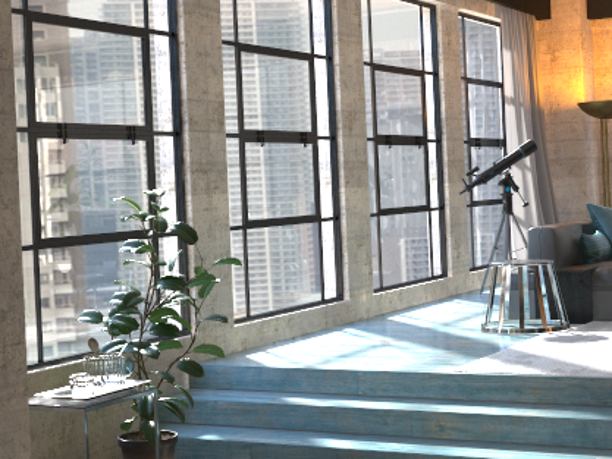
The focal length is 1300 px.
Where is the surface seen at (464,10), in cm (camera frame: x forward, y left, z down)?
(1262, -153, -212)

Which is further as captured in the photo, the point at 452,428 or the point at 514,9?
the point at 514,9

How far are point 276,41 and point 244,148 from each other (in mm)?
951

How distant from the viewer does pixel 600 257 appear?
10238 millimetres

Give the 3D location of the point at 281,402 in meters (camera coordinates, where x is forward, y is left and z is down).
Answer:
(7.41, 0.14, 0.98)

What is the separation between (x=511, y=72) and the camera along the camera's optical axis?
13451 mm

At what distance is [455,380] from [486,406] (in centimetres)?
29

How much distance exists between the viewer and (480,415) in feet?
22.4

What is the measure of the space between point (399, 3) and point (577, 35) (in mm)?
3676

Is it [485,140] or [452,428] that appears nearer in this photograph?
[452,428]

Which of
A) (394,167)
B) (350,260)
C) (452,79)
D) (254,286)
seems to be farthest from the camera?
(452,79)

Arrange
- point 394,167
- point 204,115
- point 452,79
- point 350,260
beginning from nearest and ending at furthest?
point 204,115 → point 350,260 → point 394,167 → point 452,79

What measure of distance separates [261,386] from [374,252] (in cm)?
317

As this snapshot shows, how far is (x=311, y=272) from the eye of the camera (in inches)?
384

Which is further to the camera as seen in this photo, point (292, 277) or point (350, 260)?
point (350, 260)

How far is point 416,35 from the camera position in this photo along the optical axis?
38.4 feet

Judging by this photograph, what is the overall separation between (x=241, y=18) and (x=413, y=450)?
11.6 ft

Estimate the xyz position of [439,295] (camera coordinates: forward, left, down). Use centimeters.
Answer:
(1186, -120, 59)

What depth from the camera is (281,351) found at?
28.0ft

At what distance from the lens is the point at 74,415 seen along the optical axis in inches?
277

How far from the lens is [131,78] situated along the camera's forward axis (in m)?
7.70

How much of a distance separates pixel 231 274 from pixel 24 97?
7.37ft

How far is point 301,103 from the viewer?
967 cm
